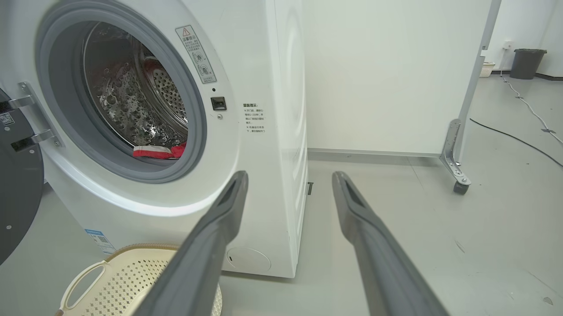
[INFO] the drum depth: 61.9 cm
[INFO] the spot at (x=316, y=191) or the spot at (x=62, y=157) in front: The spot at (x=62, y=157)
